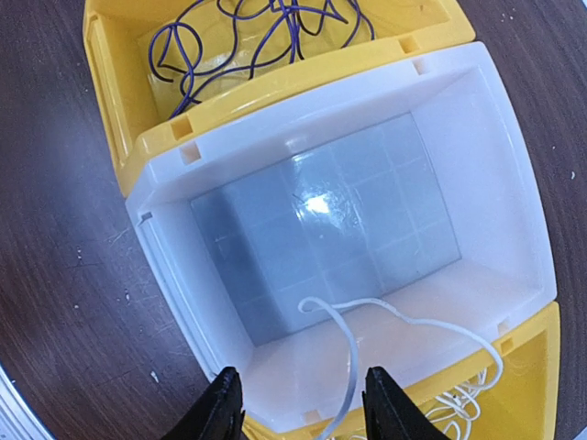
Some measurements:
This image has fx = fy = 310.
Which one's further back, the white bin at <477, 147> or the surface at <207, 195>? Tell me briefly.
Farther: the surface at <207, 195>
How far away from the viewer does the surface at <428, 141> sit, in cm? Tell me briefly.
About 16.9 centimetres.
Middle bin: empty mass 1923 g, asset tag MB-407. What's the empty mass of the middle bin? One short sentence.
The middle bin's empty mass is 1923 g.
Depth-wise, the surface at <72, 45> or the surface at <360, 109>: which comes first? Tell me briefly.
The surface at <360, 109>, it seems.
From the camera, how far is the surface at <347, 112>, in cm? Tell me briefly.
10.9 centimetres or so.
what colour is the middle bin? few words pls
White
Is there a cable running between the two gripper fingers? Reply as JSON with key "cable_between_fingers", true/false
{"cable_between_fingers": true}
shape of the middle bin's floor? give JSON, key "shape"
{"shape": "rectangle"}
